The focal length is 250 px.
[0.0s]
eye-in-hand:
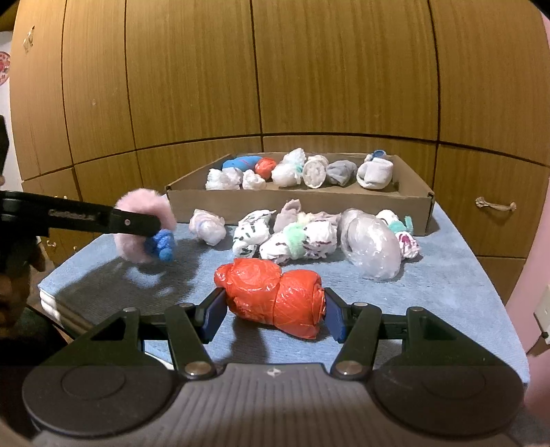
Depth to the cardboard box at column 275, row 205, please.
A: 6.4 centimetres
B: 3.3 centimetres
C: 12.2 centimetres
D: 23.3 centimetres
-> D
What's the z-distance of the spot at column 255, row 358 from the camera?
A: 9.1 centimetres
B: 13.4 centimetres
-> B
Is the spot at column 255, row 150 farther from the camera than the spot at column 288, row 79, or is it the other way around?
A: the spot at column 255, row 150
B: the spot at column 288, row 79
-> A
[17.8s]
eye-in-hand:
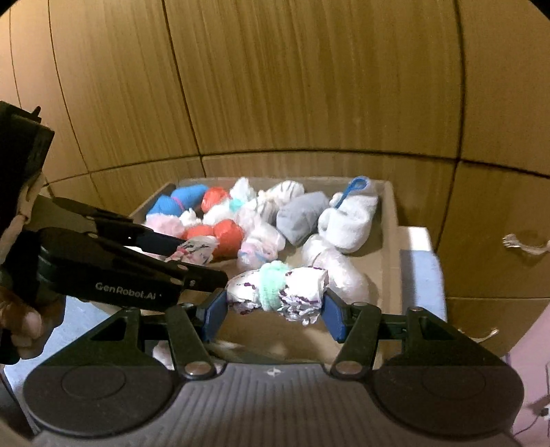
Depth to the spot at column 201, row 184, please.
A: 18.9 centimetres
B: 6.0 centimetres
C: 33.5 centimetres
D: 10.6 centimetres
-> C
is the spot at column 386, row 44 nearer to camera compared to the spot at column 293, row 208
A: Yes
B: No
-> A
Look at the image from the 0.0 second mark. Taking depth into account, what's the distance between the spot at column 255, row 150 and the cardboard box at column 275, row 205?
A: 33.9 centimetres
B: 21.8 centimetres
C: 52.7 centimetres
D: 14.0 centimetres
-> B
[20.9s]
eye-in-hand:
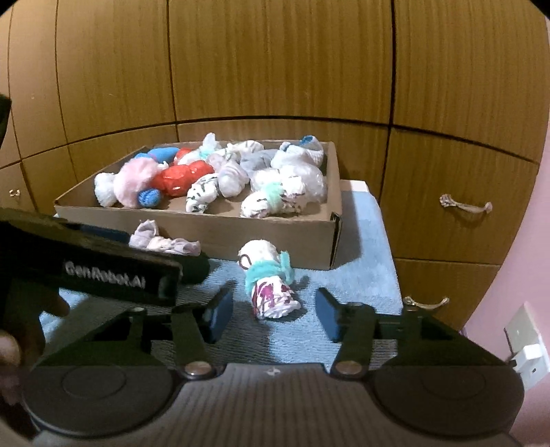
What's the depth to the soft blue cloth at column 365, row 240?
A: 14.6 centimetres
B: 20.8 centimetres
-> B
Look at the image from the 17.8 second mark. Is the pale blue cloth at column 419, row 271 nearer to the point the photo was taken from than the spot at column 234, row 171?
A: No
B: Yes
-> B
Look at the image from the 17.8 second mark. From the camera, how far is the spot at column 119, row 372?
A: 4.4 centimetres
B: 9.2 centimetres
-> A
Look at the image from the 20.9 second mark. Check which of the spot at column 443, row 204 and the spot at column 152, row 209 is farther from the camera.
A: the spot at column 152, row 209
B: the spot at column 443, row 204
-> B
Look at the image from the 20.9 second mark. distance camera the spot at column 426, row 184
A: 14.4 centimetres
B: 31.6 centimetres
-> B
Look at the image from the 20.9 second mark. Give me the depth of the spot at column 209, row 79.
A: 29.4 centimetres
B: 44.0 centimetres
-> A
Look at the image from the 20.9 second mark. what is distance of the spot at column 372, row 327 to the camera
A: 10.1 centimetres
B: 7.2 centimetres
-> B
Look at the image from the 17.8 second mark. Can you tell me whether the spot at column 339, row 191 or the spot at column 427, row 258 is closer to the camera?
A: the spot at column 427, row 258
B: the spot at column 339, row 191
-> A
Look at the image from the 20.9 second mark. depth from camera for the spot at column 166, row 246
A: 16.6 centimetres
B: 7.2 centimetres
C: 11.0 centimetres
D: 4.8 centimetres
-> A
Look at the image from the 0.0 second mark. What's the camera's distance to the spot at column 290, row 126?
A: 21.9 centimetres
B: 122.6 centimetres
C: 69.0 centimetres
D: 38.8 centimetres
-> D
